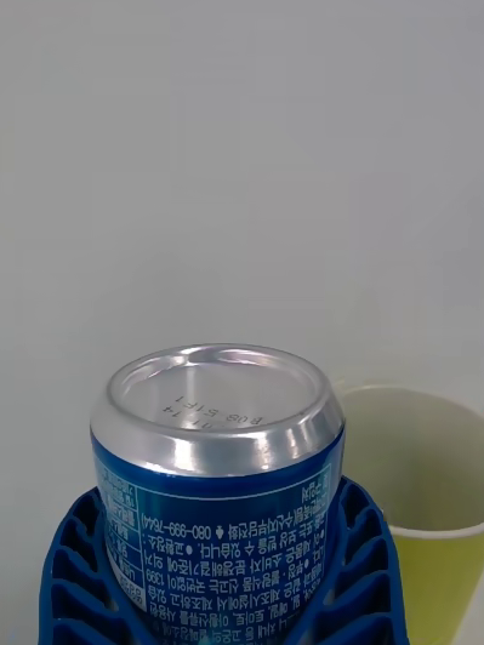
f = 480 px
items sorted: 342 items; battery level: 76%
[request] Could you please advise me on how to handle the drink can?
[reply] Grip it gently to avoid denting it.
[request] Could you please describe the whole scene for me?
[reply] A blue and silver drink can is upside down between the blue, ribbed fingers of a gripper, with its bottom facing up and Korean text on its side. Behind it on the right is a yellow-green container with a pale rim and an open top. The background is a plain gray surface.
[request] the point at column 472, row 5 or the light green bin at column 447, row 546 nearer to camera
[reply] The light green bin at column 447, row 546
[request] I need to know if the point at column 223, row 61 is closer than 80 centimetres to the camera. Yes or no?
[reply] Yes
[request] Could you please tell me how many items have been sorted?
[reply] 342 items have been sorted.
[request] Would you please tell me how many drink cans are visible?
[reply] There is one drink can visible.
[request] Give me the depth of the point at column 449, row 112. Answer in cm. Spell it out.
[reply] Fifty-three centimetres
